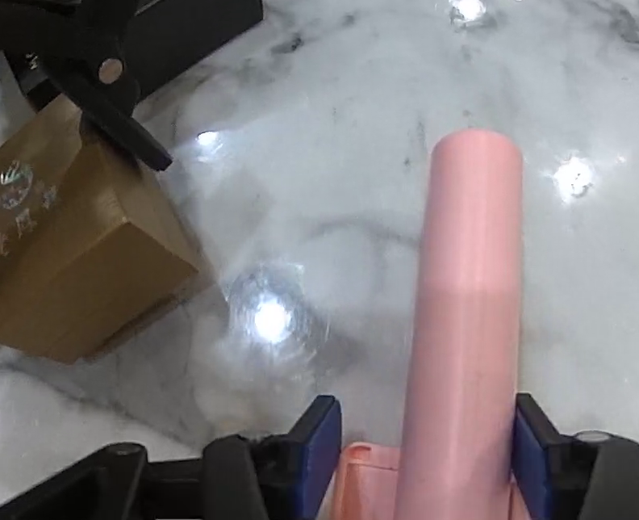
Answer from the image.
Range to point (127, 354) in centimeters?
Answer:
roughly 20.7 centimetres
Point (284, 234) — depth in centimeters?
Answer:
roughly 21.6 centimetres
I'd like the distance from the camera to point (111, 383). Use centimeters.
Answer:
roughly 20.4 centimetres
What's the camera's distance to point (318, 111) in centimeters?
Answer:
roughly 23.1 centimetres
